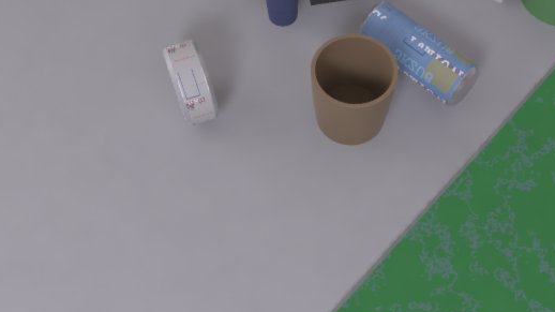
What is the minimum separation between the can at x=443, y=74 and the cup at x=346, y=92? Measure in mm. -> 29
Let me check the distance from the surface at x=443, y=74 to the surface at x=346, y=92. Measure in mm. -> 108
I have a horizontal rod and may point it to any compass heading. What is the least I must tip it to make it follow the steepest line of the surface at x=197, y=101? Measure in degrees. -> 61
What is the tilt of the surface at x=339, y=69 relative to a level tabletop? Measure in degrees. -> 86
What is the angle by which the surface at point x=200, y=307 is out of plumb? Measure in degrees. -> 90
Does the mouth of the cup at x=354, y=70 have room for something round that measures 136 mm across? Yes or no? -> No.
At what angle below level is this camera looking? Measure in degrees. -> 64
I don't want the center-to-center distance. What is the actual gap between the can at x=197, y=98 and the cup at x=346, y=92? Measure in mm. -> 97
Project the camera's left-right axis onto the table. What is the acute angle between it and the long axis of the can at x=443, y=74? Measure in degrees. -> 43
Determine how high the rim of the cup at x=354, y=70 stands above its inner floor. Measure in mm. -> 83
